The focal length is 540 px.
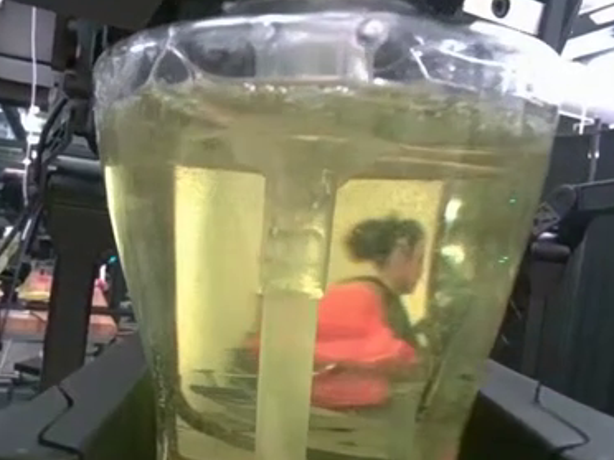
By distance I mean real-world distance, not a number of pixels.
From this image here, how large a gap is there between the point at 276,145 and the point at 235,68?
0.010m

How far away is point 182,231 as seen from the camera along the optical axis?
6.8cm

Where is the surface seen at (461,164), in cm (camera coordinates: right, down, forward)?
(1.8, -0.8, 6.9)

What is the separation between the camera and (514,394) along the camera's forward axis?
0.075 m

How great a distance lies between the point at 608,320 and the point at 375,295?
2.491 m

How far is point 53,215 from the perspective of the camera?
0.496 metres

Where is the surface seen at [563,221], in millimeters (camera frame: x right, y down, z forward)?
(294, -9, 666)

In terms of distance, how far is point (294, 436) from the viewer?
7.0 cm

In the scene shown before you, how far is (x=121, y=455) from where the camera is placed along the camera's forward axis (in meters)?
0.067

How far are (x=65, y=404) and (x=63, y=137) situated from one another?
18.64 inches

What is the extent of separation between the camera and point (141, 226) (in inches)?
2.75

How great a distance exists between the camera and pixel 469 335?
0.245 feet

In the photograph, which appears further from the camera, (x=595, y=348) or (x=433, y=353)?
(x=595, y=348)

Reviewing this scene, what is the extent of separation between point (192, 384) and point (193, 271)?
0.054ft

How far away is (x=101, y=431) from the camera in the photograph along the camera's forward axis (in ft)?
0.199

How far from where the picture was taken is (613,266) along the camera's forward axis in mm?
2268

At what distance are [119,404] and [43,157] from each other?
484 millimetres

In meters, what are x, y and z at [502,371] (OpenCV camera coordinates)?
(0.029, 0.021, 0.084)

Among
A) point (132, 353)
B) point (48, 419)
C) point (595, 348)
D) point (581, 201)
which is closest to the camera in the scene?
point (48, 419)

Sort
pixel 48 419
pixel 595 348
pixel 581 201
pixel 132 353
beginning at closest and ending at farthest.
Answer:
pixel 48 419, pixel 132 353, pixel 581 201, pixel 595 348

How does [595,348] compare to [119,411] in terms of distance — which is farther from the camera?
[595,348]
